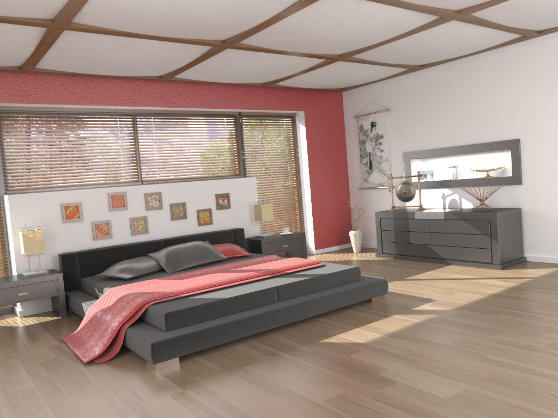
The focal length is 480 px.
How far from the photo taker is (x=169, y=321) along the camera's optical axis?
321 cm

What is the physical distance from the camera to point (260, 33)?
406cm

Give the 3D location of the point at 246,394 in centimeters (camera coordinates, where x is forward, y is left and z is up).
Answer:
(257, 17, -99)

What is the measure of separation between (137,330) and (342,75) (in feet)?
12.9

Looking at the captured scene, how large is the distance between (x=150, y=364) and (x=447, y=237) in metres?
3.78

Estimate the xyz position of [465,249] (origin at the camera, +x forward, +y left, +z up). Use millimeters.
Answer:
(5399, -2085, -447)

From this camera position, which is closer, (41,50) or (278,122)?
(41,50)

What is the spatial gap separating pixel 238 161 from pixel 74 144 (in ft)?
6.83

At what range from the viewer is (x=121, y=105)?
17.8 feet

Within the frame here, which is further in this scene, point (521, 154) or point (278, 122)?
point (278, 122)

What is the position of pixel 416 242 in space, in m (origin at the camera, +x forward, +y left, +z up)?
(5.94, -1.68, -0.41)

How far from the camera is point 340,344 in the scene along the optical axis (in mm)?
3228

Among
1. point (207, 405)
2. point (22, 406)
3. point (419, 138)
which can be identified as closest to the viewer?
point (207, 405)

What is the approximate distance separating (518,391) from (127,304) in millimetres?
2572

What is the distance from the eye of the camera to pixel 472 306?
12.6ft

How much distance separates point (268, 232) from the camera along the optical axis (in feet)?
20.5

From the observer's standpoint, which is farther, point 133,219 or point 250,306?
point 133,219

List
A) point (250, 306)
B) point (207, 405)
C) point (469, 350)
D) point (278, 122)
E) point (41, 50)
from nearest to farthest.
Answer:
point (207, 405)
point (469, 350)
point (250, 306)
point (41, 50)
point (278, 122)

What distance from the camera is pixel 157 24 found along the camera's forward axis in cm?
354

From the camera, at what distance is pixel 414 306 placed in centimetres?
399

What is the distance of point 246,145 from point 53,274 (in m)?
3.07

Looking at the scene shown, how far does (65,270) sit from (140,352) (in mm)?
2099

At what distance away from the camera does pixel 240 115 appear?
260 inches
